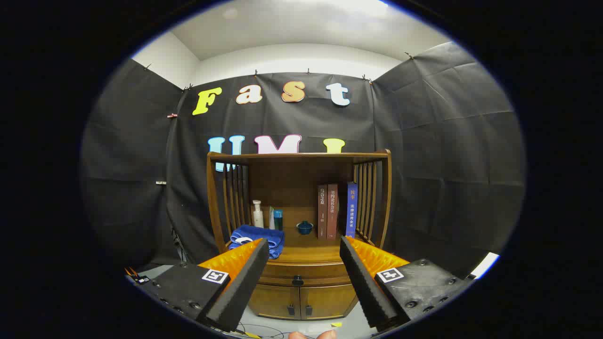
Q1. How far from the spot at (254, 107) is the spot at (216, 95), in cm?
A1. 46.2 centimeters

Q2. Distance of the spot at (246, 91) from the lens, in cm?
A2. 107.8 centimeters

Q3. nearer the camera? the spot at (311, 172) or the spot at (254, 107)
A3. the spot at (311, 172)

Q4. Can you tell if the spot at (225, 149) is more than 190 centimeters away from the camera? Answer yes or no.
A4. no

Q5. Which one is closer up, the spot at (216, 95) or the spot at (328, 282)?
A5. the spot at (328, 282)

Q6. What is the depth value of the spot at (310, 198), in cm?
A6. 77.7 centimeters

